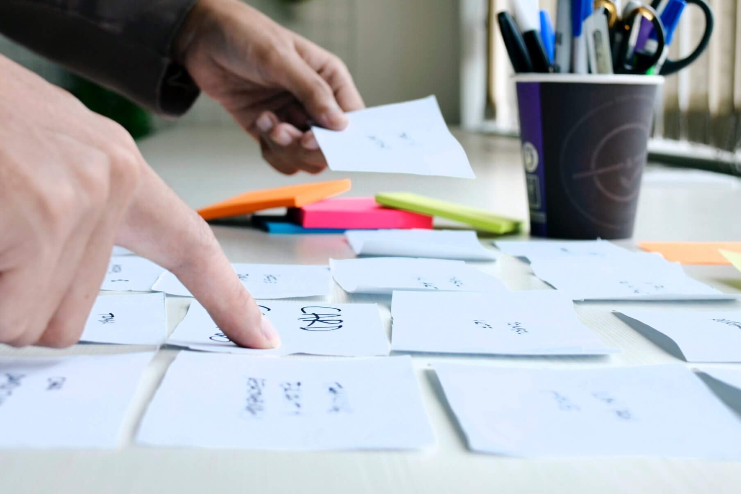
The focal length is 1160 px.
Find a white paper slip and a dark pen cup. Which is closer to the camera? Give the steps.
White paper slip: at (594, 412), depth ≈ 37.3 cm
Dark pen cup: at (584, 151), depth ≈ 60.1 cm
Depths: 37.3 < 60.1
Closer to the camera: white paper slip
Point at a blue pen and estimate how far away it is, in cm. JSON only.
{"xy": [582, 14], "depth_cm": 61.1}
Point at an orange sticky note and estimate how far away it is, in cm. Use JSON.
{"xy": [275, 198], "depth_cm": 63.1}
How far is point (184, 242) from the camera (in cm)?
39.7
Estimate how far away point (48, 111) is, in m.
0.362
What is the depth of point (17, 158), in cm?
34.8
